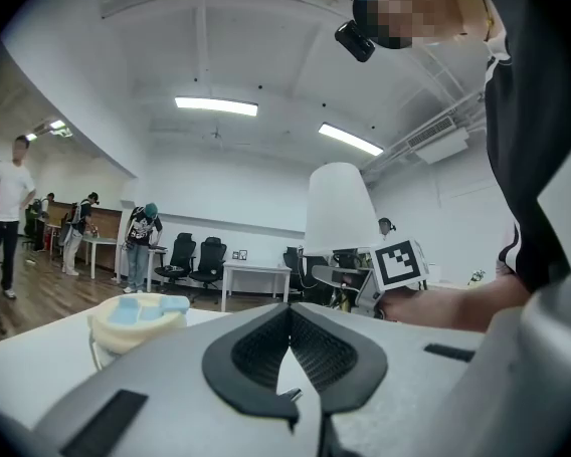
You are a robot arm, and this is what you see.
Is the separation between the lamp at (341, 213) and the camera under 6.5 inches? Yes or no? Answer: No.
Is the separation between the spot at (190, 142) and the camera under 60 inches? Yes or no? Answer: No.
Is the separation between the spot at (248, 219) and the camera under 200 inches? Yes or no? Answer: Yes.
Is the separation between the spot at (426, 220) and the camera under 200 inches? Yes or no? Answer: Yes.
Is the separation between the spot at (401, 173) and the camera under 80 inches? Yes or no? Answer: No.
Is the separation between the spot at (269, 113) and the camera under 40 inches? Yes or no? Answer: No.
